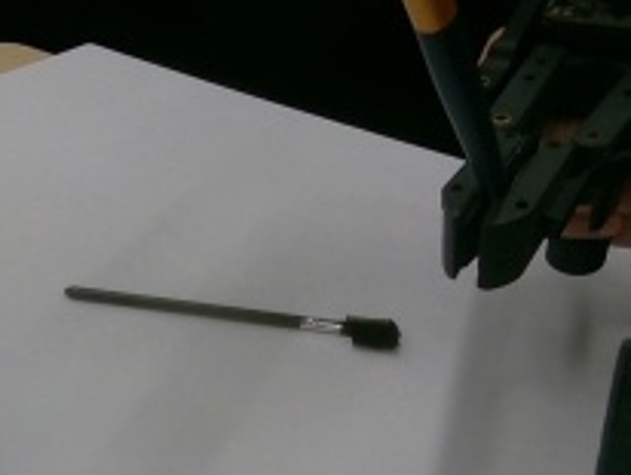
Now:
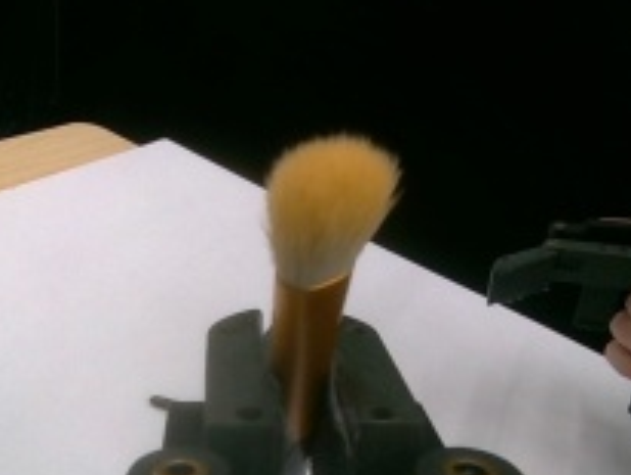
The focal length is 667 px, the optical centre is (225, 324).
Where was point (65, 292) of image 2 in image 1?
out of view
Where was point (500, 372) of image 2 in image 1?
hidden
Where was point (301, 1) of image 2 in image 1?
out of view
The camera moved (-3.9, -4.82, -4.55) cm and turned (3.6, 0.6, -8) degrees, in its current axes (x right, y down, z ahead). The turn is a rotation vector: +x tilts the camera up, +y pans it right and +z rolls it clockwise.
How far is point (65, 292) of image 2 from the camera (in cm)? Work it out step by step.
Match in image 1: out of view, so can't triangulate
Depth ≈ 42.6 cm
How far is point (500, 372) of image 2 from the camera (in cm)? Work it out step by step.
Match in image 1: hidden, so can't triangulate
Depth ≈ 47.8 cm
